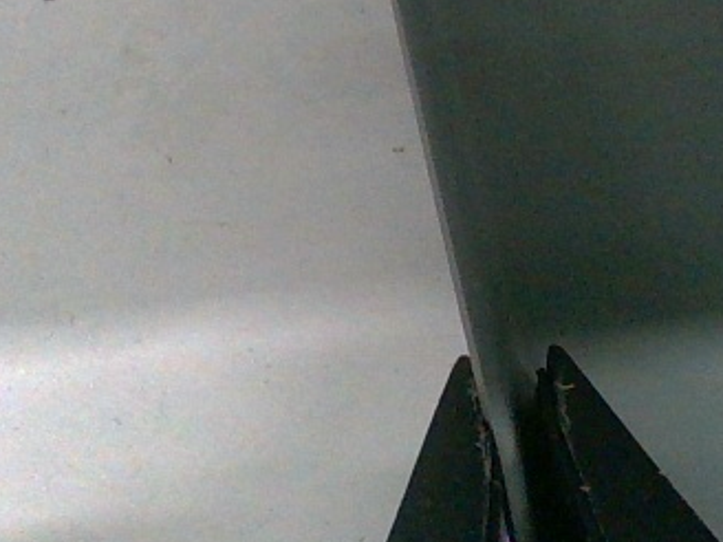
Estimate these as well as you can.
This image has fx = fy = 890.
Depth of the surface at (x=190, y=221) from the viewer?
Around 21.6 centimeters.
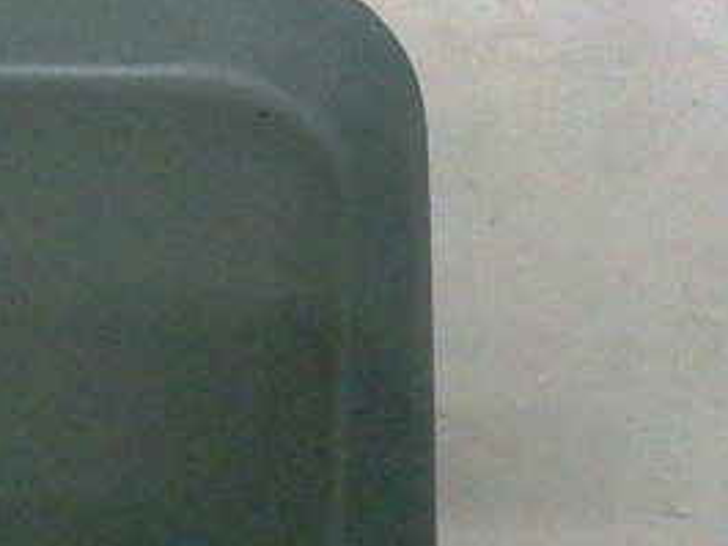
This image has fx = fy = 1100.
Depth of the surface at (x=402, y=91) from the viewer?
Around 16.0 centimeters.
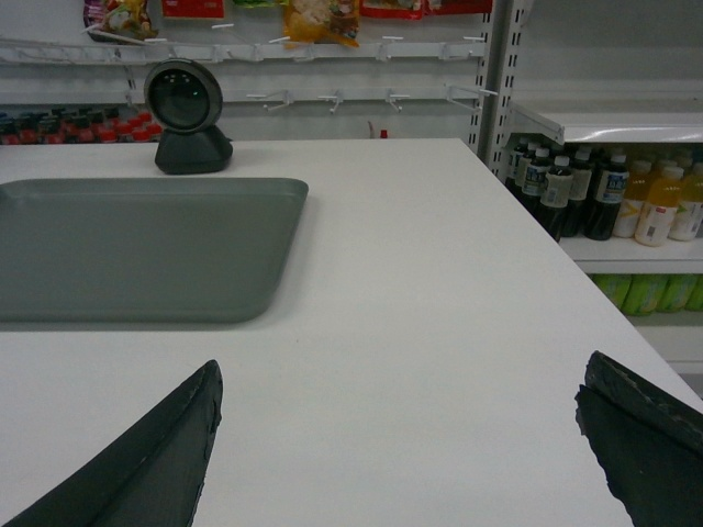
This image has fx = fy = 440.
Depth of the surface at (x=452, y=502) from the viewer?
Around 19.1 centimeters.
